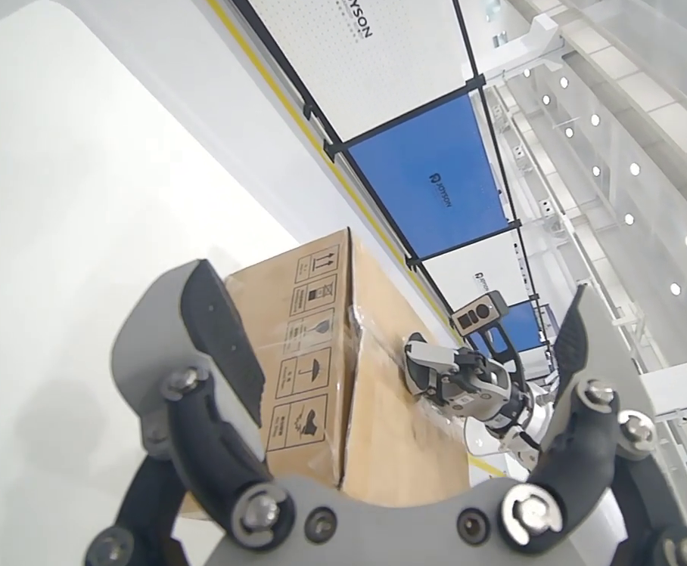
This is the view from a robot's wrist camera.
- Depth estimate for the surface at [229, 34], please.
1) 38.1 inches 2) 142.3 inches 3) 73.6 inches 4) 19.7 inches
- 3
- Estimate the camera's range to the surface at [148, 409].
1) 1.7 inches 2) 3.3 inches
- 2
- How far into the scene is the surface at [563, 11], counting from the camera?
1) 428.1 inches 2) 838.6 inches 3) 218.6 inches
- 3
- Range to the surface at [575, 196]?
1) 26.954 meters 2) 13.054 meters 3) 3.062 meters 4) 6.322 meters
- 4
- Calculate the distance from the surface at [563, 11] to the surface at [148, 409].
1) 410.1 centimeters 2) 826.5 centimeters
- 2
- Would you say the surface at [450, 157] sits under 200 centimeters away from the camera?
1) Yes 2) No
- 2
